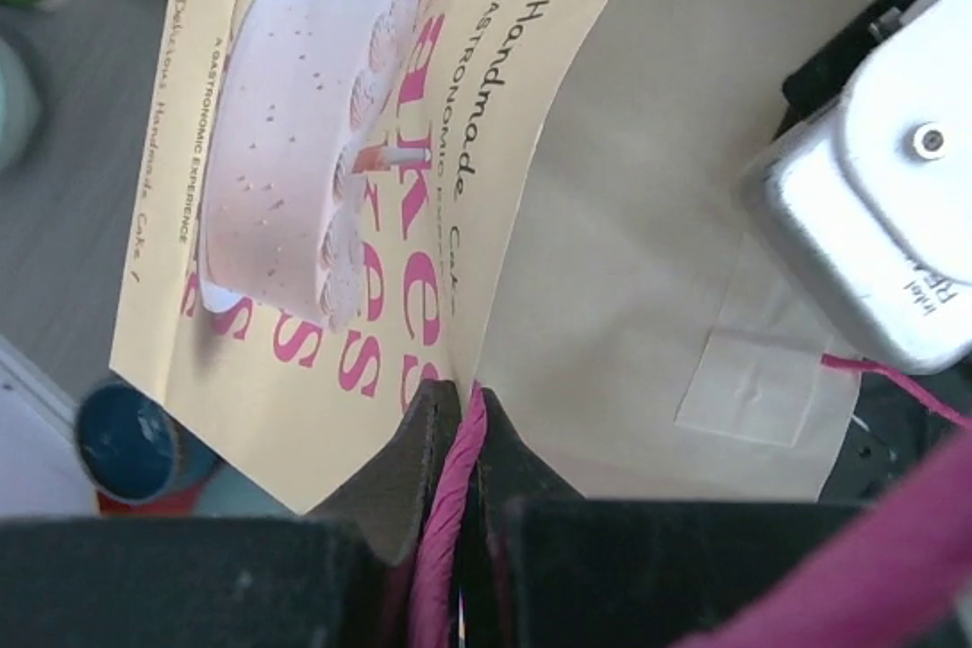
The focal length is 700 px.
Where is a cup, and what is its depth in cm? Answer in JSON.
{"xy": [138, 454], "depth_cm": 44.7}
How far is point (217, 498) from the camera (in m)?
0.459
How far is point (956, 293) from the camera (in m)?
0.101
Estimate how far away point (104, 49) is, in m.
0.452
